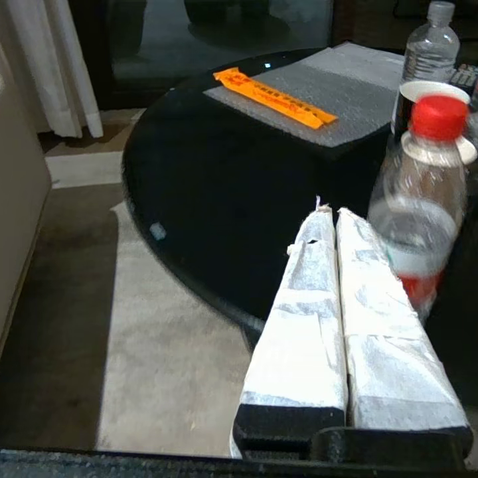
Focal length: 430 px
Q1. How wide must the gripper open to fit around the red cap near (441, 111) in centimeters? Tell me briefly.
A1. The red cap near (441, 111) has a width of 3.2 cm.

